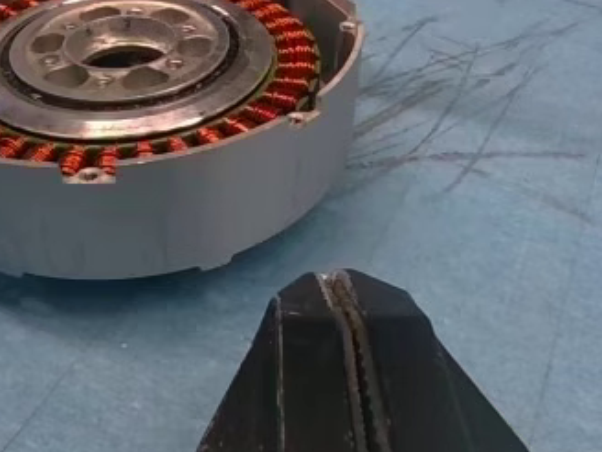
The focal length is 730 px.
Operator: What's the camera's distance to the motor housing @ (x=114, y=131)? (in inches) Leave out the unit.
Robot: 5.1
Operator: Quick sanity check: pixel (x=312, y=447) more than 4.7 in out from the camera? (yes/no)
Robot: no
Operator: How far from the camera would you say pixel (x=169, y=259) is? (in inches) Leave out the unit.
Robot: 5.0
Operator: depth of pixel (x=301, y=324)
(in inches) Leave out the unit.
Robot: 3.2
